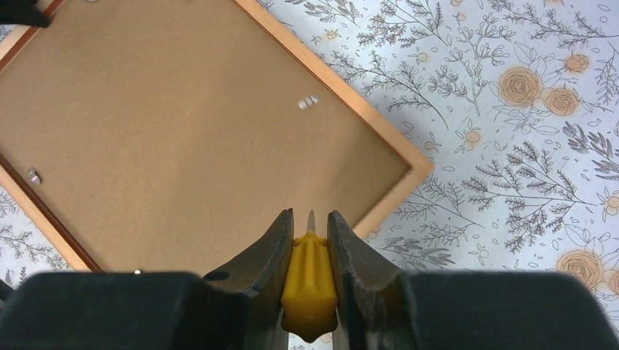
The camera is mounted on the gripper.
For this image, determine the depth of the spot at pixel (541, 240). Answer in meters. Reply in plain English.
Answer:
The spot at pixel (541, 240) has a depth from the camera of 0.295 meters.
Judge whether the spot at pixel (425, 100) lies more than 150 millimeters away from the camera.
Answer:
yes
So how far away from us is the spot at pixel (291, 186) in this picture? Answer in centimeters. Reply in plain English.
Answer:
From the lens, the spot at pixel (291, 186) is about 31.8 centimeters away.
